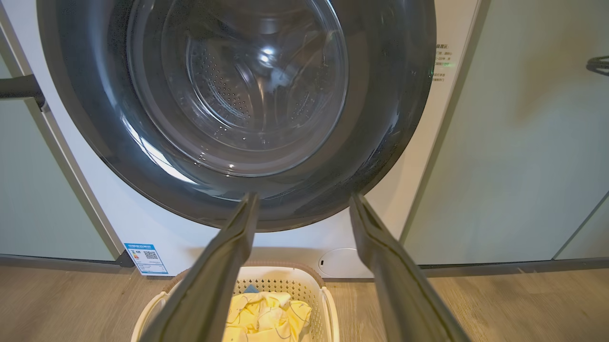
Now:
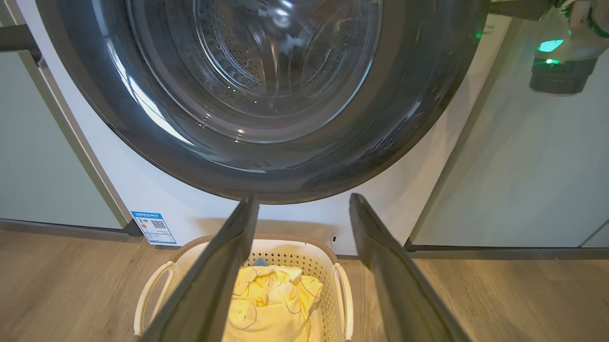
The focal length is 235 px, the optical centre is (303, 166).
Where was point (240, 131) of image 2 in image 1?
[231, 166]
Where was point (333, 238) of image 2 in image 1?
[321, 262]
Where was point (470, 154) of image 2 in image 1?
[439, 180]
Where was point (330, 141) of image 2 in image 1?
[313, 174]
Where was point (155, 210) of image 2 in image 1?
[148, 241]
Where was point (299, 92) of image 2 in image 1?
[283, 131]
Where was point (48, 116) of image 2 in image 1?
[48, 155]
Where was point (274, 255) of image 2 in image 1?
[264, 282]
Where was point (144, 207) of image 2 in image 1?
[137, 239]
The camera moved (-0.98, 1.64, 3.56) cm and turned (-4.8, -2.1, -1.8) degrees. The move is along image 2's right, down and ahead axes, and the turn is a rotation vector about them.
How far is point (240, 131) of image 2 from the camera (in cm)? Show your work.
In image 1: (231, 166)
Lens distortion: small
Corrected for the turn = (231, 166) rotated by (4.8, 2.1, 1.8) degrees = (240, 144)
Disparity in y = 144 - 131 = 13 px
Pixels from centre = 144 - 166 = -22 px
Depth = (focal length × move down - pixels from centre × move ahead) / disparity = (235 × 1.64 - (-22) × 3.56) / 13 = (385.4 - (-78.32)) / 13 = 463.72 / 13 = 35.7 cm
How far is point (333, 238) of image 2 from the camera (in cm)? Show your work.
In image 1: (321, 262)
Lens distortion: small
Corrected for the turn = (321, 262) rotated by (4.8, 2.1, 1.8) degrees = (326, 241)
Disparity in x = 326 - 333 = -7 px, too small to triangulate
Depth by eye ≈ 50.7 cm
